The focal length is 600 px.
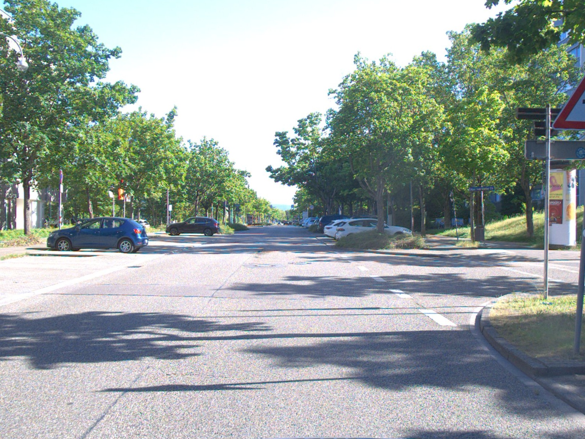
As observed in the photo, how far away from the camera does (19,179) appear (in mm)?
25325

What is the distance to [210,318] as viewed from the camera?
9.11 m

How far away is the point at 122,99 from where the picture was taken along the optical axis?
2635 centimetres

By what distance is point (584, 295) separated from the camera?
35.3ft

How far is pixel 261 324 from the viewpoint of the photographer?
859cm

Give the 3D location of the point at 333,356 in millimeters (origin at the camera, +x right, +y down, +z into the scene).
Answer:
(455, 1445, 6613)

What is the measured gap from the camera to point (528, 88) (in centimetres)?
3381

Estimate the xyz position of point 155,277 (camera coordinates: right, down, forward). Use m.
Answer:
(-3.50, 1.41, 15.34)

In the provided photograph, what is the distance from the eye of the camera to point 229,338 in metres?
7.60

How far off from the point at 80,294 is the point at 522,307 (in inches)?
327

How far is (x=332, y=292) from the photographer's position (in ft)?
40.0

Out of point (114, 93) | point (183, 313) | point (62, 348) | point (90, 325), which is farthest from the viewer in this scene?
point (114, 93)

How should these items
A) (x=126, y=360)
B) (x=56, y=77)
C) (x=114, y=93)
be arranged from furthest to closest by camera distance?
(x=56, y=77)
(x=114, y=93)
(x=126, y=360)

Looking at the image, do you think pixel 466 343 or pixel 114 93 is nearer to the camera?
pixel 466 343

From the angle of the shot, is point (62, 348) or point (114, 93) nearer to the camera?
point (62, 348)

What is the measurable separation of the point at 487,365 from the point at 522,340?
3.43 feet

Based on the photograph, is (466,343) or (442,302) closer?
(466,343)

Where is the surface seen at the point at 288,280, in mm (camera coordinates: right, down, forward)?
(-105, 1405, 14492)

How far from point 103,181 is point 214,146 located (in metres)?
40.3

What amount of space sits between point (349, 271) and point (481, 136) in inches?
607

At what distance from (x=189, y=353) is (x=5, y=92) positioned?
23.0 m

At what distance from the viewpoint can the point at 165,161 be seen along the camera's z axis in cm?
4389

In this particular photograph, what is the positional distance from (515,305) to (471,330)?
2315 mm
